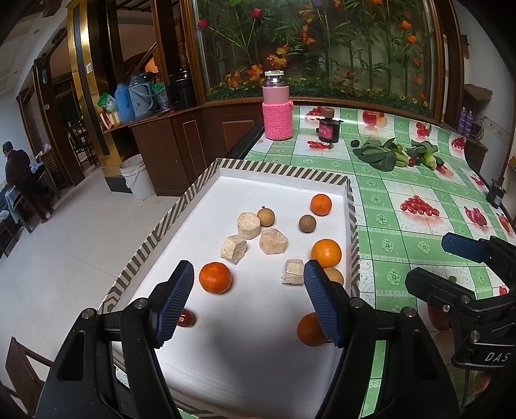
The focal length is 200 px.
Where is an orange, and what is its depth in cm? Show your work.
Position in the image: (215, 277)
Edges: (215, 261), (215, 294)
Size in pixels = 294 - 261 = 33 px
True size ≈ 3.2 cm
Distance = focal length · true size / size in pixels = 200 · 3.2 / 33 = 19.4 cm
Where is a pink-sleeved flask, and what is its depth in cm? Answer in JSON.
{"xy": [276, 110], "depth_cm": 44.1}
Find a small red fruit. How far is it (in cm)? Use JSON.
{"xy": [186, 319], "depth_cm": 16.1}
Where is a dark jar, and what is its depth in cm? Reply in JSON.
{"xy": [329, 129], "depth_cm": 44.5}
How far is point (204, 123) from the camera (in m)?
1.367
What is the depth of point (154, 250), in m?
0.215
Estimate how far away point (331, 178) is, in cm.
28.8
